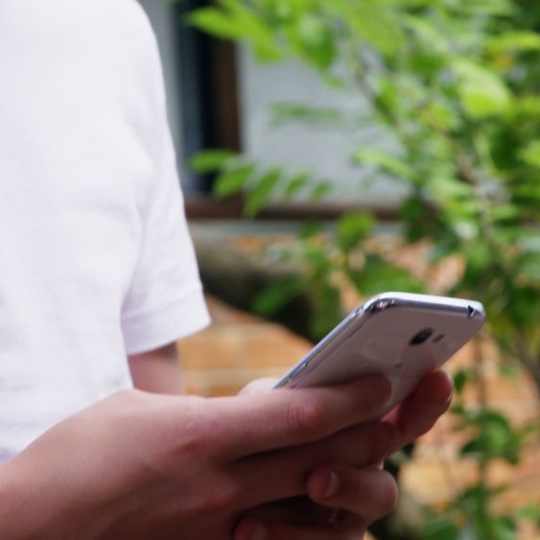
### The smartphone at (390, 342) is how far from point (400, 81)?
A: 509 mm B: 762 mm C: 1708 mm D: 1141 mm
B: 762 mm

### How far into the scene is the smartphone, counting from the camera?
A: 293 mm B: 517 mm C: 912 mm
C: 912 mm

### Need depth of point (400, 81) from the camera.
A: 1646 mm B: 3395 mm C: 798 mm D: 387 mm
A: 1646 mm

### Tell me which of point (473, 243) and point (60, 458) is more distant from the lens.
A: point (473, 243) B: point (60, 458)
A: point (473, 243)

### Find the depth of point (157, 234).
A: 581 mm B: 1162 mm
B: 1162 mm

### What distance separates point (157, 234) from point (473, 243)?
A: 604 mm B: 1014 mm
A: 604 mm

